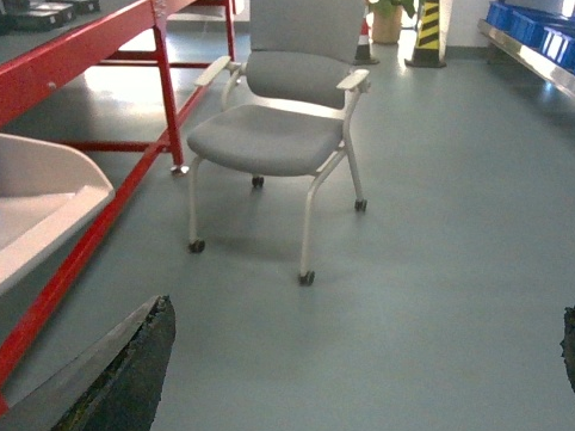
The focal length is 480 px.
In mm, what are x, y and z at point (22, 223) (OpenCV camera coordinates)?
(-168, 5, 314)

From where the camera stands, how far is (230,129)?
5.213 ft

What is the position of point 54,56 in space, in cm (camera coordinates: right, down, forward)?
(-56.5, -38.7, 119.1)

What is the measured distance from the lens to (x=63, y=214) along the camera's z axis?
1.000 ft

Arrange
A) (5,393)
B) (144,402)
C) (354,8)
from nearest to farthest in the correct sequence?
(144,402) → (5,393) → (354,8)

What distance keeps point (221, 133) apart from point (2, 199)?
49.03 inches

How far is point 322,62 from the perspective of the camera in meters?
1.668

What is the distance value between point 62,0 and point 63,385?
1.688 metres

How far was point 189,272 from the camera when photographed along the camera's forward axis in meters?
1.641

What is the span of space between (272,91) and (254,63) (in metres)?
0.118

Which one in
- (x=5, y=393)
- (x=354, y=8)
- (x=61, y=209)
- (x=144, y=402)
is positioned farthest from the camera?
(x=354, y=8)

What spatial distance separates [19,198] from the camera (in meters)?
0.339

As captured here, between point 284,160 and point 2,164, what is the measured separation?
3.556 ft

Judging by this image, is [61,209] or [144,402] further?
[61,209]

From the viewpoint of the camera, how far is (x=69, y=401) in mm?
71

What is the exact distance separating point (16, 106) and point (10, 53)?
18.6 centimetres

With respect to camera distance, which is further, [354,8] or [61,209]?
[354,8]

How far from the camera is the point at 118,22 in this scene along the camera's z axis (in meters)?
1.515

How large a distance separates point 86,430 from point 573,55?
2.936 metres

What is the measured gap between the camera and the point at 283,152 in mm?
1427

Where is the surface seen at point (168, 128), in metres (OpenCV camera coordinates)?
(-0.512, -0.379, 2.108)

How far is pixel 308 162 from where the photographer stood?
4.601 feet
